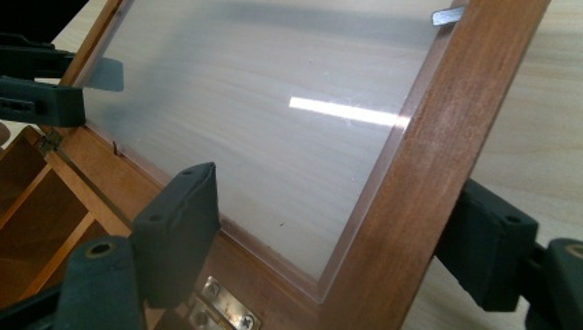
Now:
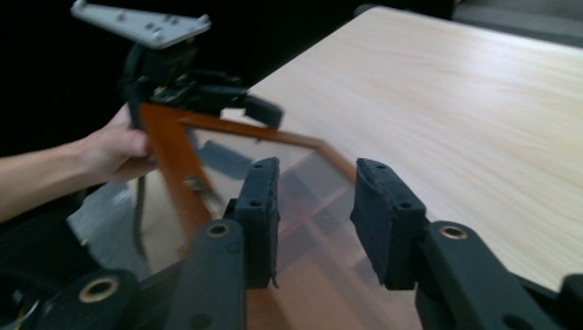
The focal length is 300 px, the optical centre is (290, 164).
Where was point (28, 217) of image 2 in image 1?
out of view
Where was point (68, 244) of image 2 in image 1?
out of view
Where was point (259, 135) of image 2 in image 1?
moved
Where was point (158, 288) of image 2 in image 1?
on the gripper
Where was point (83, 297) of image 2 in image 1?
on the gripper
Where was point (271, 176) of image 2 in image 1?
on the gripper
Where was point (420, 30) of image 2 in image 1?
out of view
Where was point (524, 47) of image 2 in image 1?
out of view
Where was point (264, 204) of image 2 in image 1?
on the gripper
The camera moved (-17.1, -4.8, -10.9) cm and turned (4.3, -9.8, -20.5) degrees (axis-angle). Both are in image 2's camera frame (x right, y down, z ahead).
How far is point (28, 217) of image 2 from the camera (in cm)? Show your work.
In image 1: out of view, so can't triangulate
Depth: about 36.4 cm
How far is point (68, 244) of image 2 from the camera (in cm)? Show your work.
In image 1: out of view, so can't triangulate
Depth: about 43.6 cm
